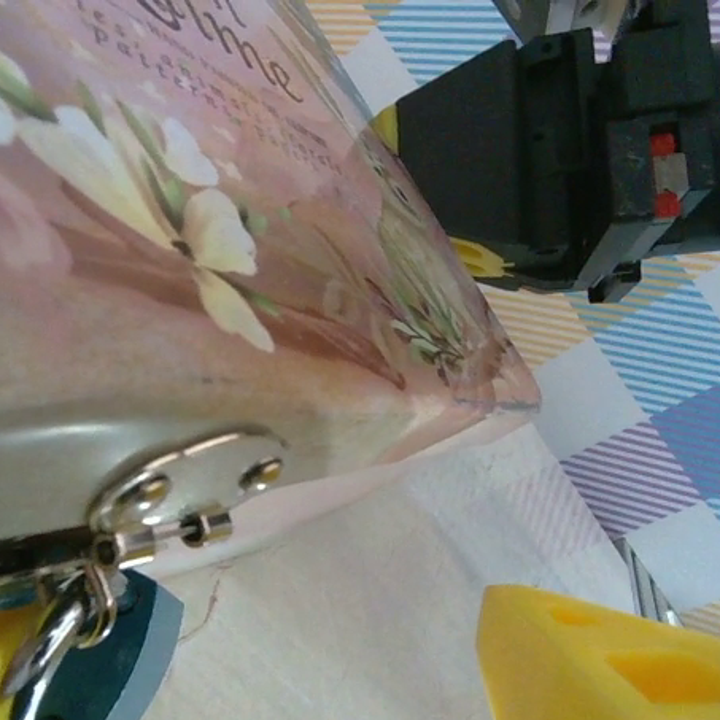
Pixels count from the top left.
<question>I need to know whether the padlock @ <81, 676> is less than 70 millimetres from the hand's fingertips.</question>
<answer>Yes.</answer>
